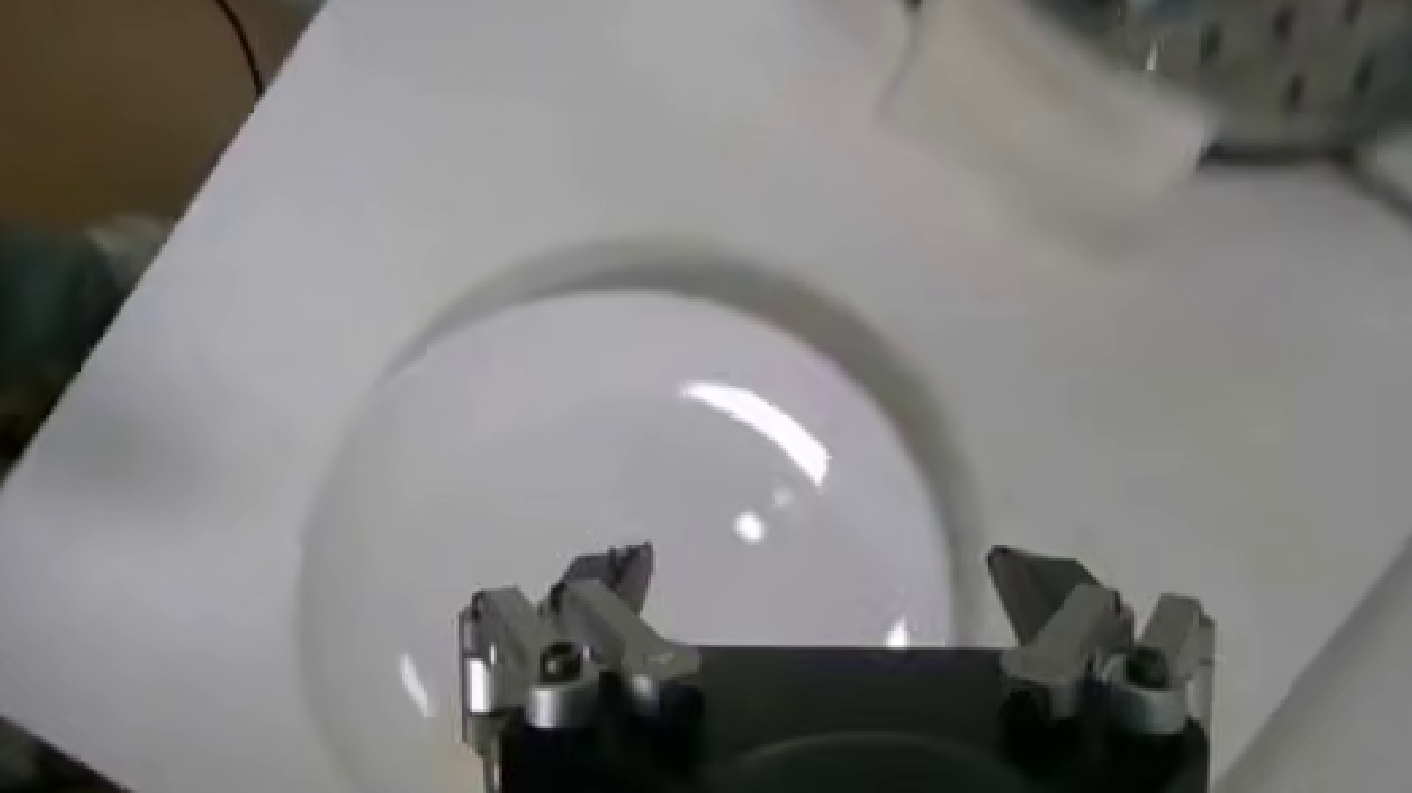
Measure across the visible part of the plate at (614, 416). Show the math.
Real span ≈ 29.4 cm
Edge pixels: (303, 661), (878, 408)
Apparent span = sqrt((878 - 303)^2 + (661 - 408)^2) = 628 px
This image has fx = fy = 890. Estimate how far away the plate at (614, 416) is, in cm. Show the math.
Depth = focal length * real span / apparent span = 890 * 29.4 / 628 = 41.7 cm
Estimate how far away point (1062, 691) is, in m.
0.144
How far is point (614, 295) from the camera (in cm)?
40.1
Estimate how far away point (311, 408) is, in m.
0.427
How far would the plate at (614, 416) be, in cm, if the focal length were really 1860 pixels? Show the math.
Depth = focal length * real span / apparent span = 1860 * 29.4 / 628 = 87.1 cm
